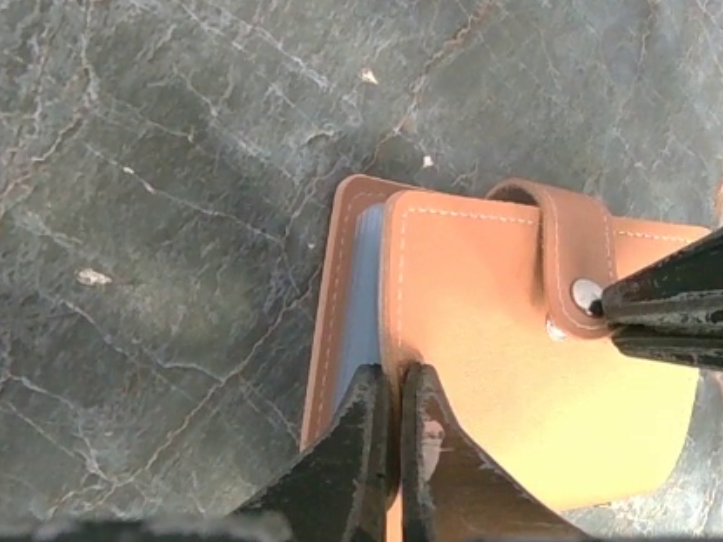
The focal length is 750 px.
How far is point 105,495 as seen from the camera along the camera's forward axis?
0.141 m

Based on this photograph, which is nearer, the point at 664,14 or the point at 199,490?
the point at 199,490

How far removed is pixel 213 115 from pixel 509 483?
95 mm

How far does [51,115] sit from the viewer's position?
0.133 meters

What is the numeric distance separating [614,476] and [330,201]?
95mm

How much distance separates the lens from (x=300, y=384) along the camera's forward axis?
0.532 ft

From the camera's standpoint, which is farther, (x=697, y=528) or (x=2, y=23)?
(x=697, y=528)

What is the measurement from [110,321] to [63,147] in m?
0.032

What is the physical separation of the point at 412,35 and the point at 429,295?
0.066 metres

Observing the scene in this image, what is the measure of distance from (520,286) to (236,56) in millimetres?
73

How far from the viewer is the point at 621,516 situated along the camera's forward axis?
0.225m

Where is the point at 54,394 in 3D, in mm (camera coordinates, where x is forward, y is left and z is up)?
(135, 54, -22)

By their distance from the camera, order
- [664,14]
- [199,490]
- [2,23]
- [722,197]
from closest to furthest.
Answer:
[2,23] < [199,490] < [664,14] < [722,197]

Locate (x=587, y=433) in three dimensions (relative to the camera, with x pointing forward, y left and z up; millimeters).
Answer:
(171, -53, -38)

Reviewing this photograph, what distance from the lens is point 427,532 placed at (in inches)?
2.78

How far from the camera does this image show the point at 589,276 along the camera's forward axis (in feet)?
0.524

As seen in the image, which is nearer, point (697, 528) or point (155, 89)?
point (155, 89)

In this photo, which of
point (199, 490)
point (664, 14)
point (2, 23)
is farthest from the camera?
point (664, 14)

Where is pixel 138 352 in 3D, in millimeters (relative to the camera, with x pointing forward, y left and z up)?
(143, 41, -15)

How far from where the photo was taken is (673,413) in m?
0.187

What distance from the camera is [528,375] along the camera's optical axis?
0.523 feet

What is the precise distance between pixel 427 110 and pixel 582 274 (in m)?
0.053

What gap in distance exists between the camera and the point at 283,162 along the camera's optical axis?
157 millimetres
